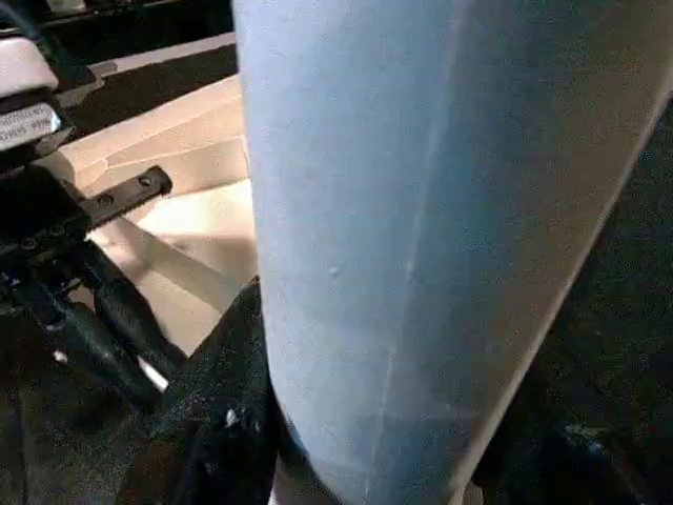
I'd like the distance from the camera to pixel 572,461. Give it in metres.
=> ~0.063 metres
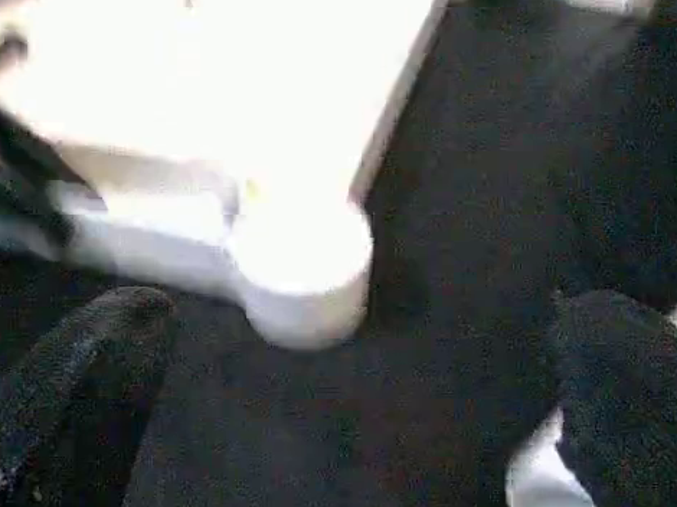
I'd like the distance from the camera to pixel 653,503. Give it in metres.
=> ~0.075 metres
